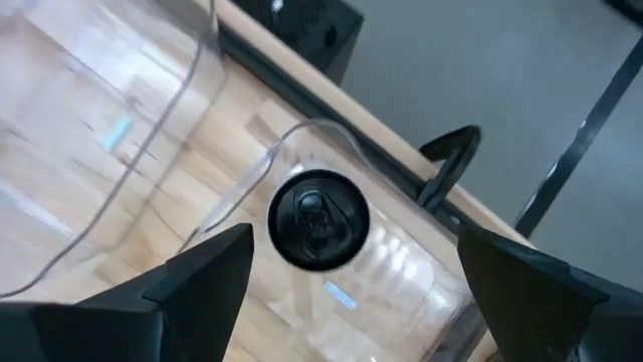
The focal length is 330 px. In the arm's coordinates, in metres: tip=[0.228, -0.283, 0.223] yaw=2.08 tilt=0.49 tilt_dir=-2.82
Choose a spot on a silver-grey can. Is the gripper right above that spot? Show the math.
Silver-grey can: pixel (318, 218)
Spot straight below the gripper: (336, 233)
Error right in the picture ≈ -0.010 m
Error up in the picture ≈ 0.008 m
Picture right, in the arm's axes = (cos(yaw), sin(yaw)) = (cos(2.08), sin(2.08)) = (-0.487, 0.873)
Picture up, in the arm's axes = (-sin(yaw), cos(yaw)) = (-0.873, -0.487)
Move = error right × picture right + error up × picture up = -0.010 × (-0.487, 0.873) + 0.008 × (-0.873, -0.487) = (-0.002, -0.013) m
Target = tip + move = (0.228, -0.283) + (-0.002, -0.013) = (0.226, -0.296) m
Distance to move = √((-0.002)² + (-0.013)²) = 0.013 m
Lined up (within 0.02 m)? 0.013 < 0.02, so yes
